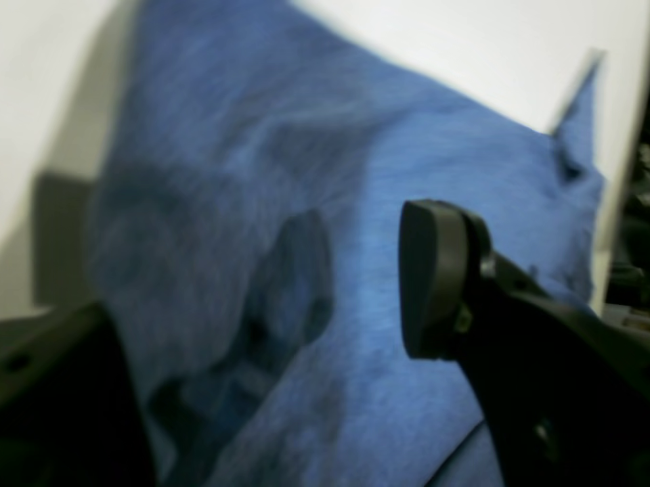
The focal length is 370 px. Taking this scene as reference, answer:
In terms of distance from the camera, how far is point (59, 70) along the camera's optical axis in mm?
96

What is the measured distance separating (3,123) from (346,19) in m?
0.127

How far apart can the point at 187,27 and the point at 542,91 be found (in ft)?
0.974

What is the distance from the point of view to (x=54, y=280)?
0.099 m

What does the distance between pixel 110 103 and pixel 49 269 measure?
1.87 inches

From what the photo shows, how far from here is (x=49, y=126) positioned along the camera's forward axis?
9.6 centimetres

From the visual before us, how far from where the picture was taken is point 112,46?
103mm

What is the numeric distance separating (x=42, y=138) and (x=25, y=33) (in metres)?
0.024

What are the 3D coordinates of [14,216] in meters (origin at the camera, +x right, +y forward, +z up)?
(-0.076, 0.094, 0.007)

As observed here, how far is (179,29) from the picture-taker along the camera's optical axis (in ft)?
0.370

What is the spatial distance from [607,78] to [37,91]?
54.6 centimetres

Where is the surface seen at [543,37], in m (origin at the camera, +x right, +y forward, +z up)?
(0.178, 0.291, 0.169)

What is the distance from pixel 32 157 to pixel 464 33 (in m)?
0.226

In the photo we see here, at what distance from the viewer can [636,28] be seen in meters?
0.484

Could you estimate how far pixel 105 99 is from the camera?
10.3 cm

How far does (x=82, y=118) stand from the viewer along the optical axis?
10.0 cm

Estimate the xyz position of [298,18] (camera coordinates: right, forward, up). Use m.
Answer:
(-0.010, 0.136, 0.082)

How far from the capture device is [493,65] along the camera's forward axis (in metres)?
0.244
